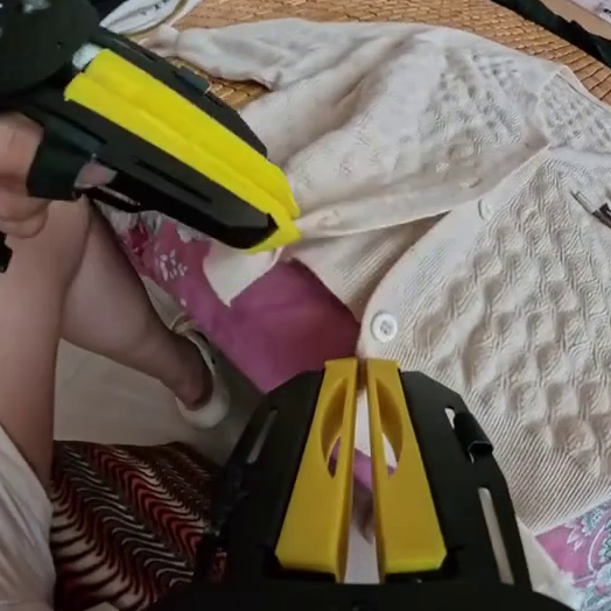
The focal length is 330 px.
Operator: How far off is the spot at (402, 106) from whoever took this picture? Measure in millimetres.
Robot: 285 millimetres
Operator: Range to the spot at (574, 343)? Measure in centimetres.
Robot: 18.2 centimetres
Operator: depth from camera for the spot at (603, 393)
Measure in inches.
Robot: 6.5 inches
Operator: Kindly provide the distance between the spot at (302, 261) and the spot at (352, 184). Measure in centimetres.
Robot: 7.6 centimetres
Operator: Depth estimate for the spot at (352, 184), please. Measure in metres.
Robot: 0.246 metres
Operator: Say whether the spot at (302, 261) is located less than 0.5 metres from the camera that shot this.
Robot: yep
